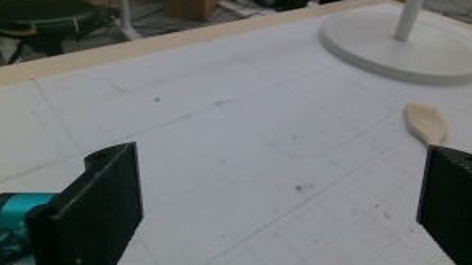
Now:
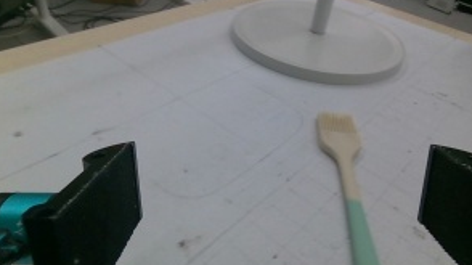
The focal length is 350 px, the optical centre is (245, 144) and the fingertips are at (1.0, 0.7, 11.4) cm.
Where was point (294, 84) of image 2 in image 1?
[381, 80]
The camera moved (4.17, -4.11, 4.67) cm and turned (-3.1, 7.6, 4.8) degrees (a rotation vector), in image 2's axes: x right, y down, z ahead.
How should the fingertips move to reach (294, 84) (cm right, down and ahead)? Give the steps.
In image 1: (381, 80)
Lens distortion: small
Without the rotation = (381, 80) rotated by (3.1, -7.6, -4.8) degrees = (325, 54)
Parallax in x = 325 - 294 = 31 px
Pixels from centre = 325 - 245 = 80 px
Depth = (focal length × move right - pixels from centre × move ahead) / parallax = (350 × 4.17 - 80 × 4.67) / 31 = (1459.5 - 373.6) / 31 = 1085.9 / 31 = 35.0 cm
Right of the camera = (x - centre x) × depth / focal length = (294 - 245) × 35.0 / 350 = 4.9 cm
Down from the camera = (y - centre y) × depth / focal length = (84 - 144) × 35.0 / 350 = -6.0 cm
Offset = (right, down, depth) - fingertips = (4.9, -6.0, 35.0) - (1.0, 0.7, 11.4) = (3.9, -6.7, 23.6) cm
If I closed now, would that point be between the fingertips? no
